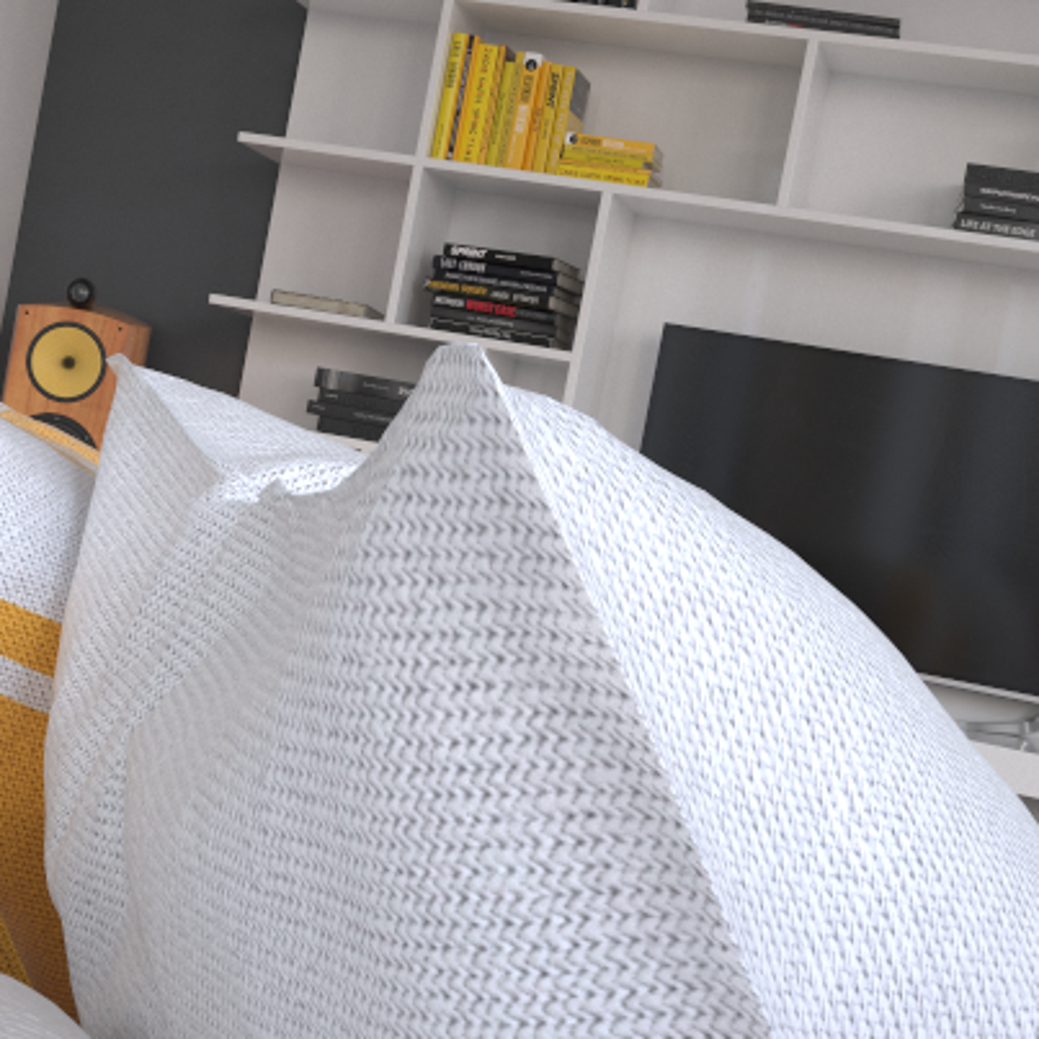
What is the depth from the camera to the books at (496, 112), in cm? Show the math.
Edges: (511, 48), (485, 164)
Physical size across the line of sight ≈ 25.2 cm
Size in the image = sqrt((511 - 485)^2 + (164 - 48)^2) = 119 px
Focal length ≈ 2290 px
Depth = focal length * physical size / size in the image = 2290 * 25.2 / 119 = 484.9 cm
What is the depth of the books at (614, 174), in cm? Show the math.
Edges: (557, 172), (656, 176)
Physical size across the line of sight ≈ 20.7 cm
Size in the image = sqrt((656 - 557)^2 + (176 - 172)^2) = 99 px
Depth = focal length * physical size / size in the image = 2290 * 20.7 / 99 = 478.8 cm
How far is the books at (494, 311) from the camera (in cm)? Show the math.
Edges: (432, 299), (575, 326)
Physical size across the line of sight ≈ 31.0 cm
Size in the image = sqrt((575 - 432)^2 + (326 - 299)^2) = 146 px
Depth = focal length * physical size / size in the image = 2290 * 31.0 / 146 = 486.2 cm
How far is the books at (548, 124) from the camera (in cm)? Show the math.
Edges: (559, 64), (539, 171)
Physical size across the line of sight ≈ 23.1 cm
Size in the image = sqrt((559 - 539)^2 + (171 - 64)^2) = 109 px
Depth = focal length * physical size / size in the image = 2290 * 23.1 / 109 = 485.3 cm
